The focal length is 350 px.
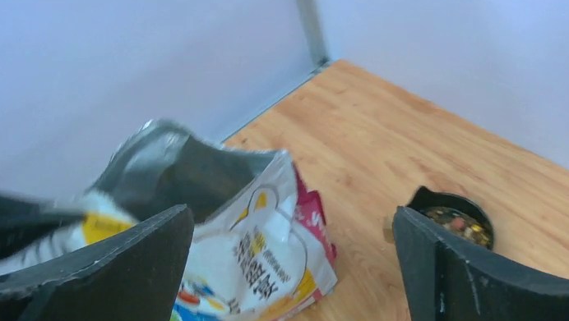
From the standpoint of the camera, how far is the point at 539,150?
1.787 ft

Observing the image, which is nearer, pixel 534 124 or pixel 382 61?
pixel 534 124

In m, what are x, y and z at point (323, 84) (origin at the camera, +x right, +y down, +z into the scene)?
(0.093, -0.176, 0.827)

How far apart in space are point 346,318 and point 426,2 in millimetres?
503

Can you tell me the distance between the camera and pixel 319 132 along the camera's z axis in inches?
28.83

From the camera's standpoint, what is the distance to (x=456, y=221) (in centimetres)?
47.9

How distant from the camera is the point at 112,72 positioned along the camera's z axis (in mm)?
669

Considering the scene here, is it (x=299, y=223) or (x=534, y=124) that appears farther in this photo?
(x=534, y=124)

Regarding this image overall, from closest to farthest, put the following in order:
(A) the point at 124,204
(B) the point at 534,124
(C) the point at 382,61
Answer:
(A) the point at 124,204
(B) the point at 534,124
(C) the point at 382,61

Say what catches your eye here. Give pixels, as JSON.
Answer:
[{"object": "bag", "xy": [247, 256]}]

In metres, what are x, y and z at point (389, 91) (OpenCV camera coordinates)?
(0.226, -0.148, 0.749)

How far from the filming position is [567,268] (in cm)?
43.5

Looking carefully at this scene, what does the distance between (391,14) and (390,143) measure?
0.772ft

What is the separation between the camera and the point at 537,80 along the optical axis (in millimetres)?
480

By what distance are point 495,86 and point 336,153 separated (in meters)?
0.29

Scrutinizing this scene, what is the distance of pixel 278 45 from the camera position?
84.5 centimetres

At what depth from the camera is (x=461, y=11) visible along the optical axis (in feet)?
1.70

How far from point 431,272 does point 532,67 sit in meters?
0.51
